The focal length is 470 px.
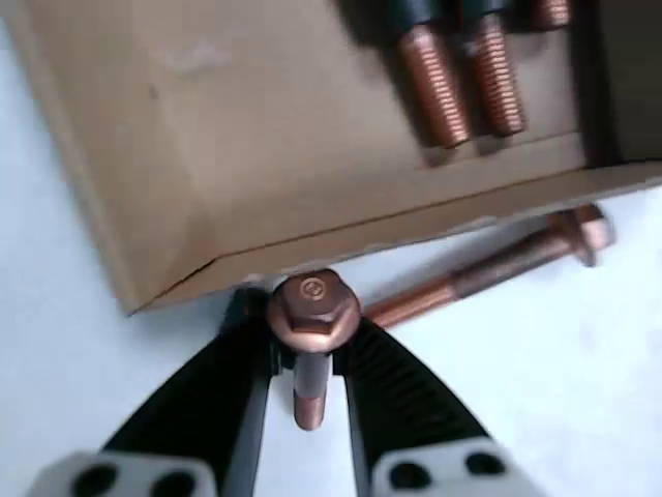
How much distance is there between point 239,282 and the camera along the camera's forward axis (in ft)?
0.34

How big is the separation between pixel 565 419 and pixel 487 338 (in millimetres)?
39

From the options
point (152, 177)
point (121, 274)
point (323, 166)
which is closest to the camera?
point (121, 274)

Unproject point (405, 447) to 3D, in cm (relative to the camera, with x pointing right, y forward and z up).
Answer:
(1.3, 8.1, -3.4)

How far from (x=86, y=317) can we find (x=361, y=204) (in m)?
0.10

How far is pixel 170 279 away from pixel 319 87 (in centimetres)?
7.0

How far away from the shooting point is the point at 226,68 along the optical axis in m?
0.14

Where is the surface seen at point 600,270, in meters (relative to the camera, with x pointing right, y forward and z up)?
(0.084, 0.147, -0.007)

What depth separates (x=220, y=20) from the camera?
13.6 cm

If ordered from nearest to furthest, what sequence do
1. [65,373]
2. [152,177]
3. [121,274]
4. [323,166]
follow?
[121,274], [152,177], [323,166], [65,373]

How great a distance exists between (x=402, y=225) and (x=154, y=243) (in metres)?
0.06

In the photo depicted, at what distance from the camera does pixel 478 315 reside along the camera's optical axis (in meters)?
0.15

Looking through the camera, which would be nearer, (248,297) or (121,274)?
(121,274)

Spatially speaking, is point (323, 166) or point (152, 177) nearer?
point (152, 177)

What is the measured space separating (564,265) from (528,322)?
2.1cm

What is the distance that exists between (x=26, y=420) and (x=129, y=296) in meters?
0.11

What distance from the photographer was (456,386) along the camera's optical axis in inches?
6.14

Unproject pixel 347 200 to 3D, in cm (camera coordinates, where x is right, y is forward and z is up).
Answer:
(0.5, 14.4, 1.5)

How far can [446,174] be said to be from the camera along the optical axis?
141mm

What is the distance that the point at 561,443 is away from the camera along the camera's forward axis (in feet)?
0.52

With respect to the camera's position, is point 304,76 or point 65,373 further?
point 65,373

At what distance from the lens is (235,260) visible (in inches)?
5.27

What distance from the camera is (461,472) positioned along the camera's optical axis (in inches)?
2.88
